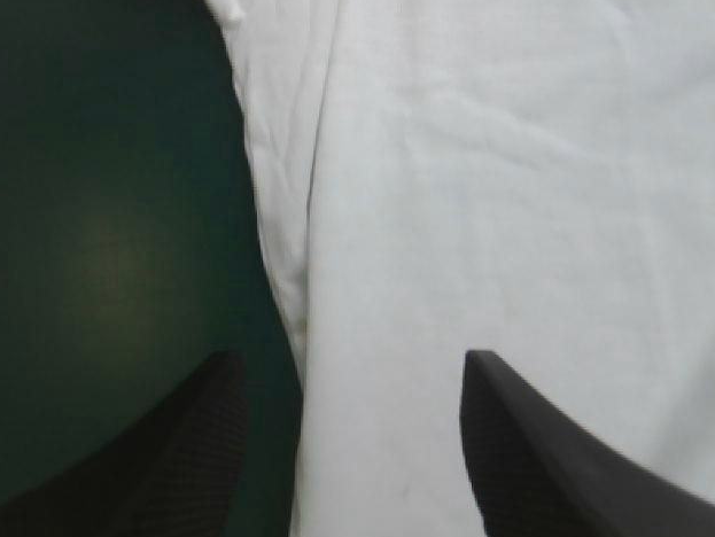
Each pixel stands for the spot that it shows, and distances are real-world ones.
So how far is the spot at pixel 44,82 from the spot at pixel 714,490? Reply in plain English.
The segment joining the spot at pixel 44,82 and the spot at pixel 714,490 has a length of 28.6 centimeters.
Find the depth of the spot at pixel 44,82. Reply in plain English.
The spot at pixel 44,82 sits 19.3 centimeters from the camera.
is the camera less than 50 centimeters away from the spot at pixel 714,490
yes
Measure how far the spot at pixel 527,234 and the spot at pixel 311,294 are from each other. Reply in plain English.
The spot at pixel 527,234 and the spot at pixel 311,294 are 8.0 centimeters apart.
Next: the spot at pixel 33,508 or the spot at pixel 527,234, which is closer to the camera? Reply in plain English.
Of the spot at pixel 33,508 and the spot at pixel 527,234, nearest the camera position is the spot at pixel 33,508.
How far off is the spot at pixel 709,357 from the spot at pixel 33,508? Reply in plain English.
The direct distance between the spot at pixel 33,508 and the spot at pixel 709,357 works out to 22.1 centimeters.
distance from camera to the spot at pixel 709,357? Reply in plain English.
The spot at pixel 709,357 has a depth from the camera of 21.2 centimeters.
